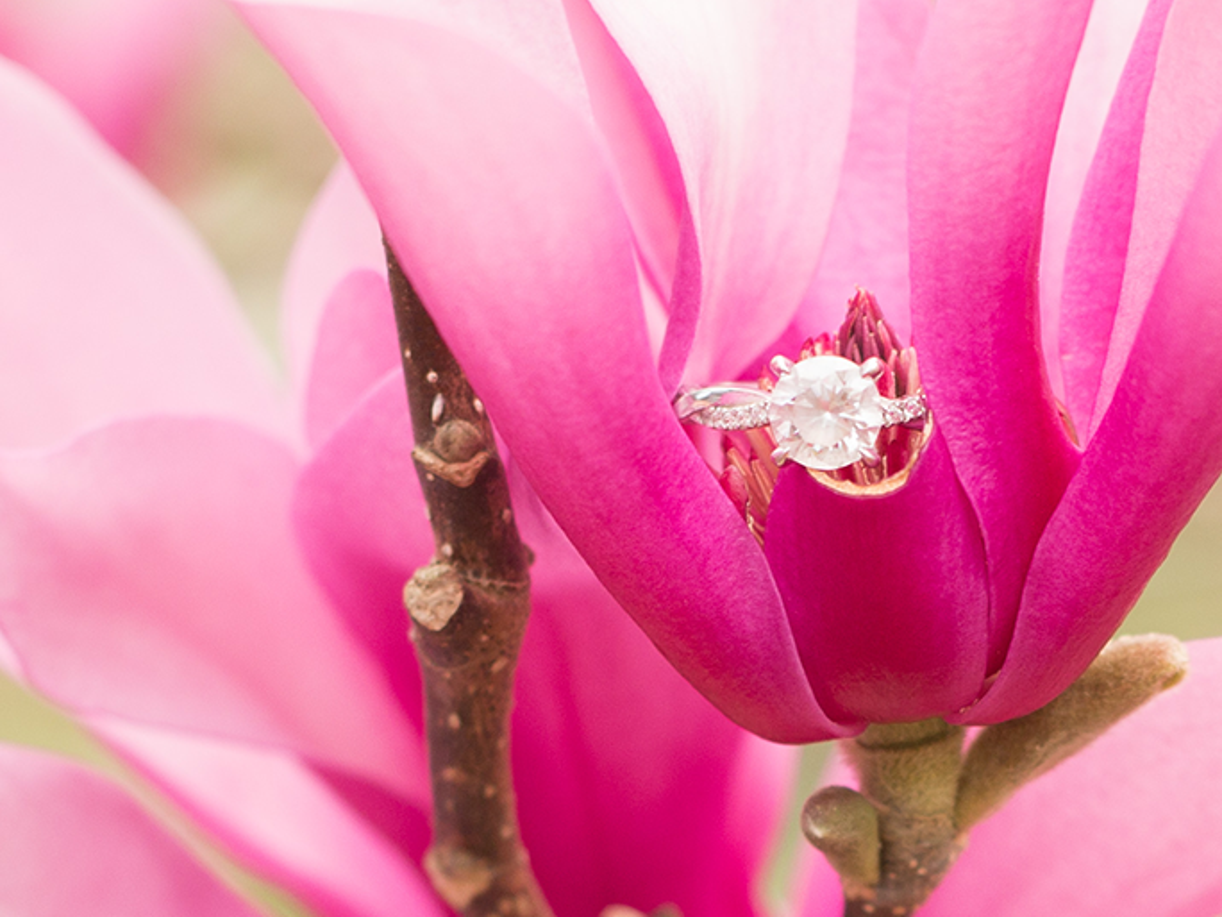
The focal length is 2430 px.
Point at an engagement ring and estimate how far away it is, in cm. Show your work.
Location: (808, 410)
Endpoints: (674, 404), (926, 413)
Apparent span = sqrt((926 - 674)^2 + (413 - 404)^2) = 252 px
Actual span ≈ 2.0 cm
Depth = focal length * actual span / apparent span = 2430 * 2.0 / 252 = 19.3 cm
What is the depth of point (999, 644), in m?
0.195
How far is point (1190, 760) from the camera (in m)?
0.221
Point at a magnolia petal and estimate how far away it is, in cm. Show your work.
Location: (556, 336)
Endpoints: (368, 20), (792, 739)
Apparent span = sqrt((792 - 368)^2 + (739 - 20)^2) = 835 px
Actual span ≈ 5.8 cm
Depth = focal length * actual span / apparent span = 2430 * 5.8 / 835 = 16.9 cm
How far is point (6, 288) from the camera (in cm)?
24.1
